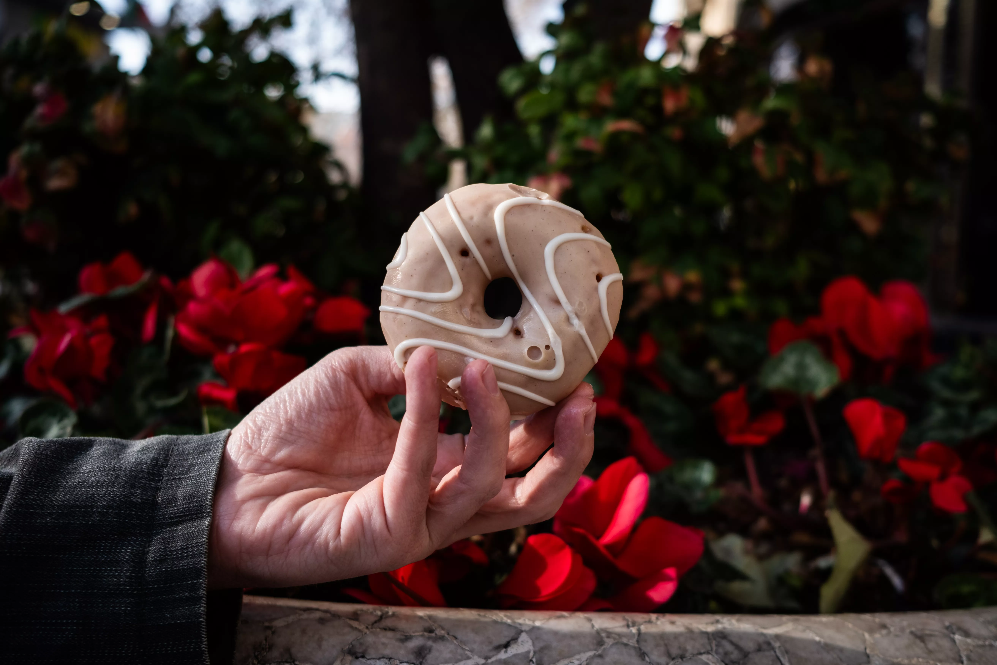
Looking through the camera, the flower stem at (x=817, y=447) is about 529 millimetres away.
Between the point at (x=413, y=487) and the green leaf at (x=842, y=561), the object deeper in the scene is the green leaf at (x=842, y=561).
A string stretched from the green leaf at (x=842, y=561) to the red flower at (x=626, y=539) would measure 104 millimetres.
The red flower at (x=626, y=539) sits 410 millimetres from the camera.
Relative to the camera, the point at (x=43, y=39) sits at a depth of 648 millimetres.
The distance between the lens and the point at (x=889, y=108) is 708 millimetres.
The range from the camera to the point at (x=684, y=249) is 628 millimetres.
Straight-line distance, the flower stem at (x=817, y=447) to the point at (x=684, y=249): 166 millimetres.
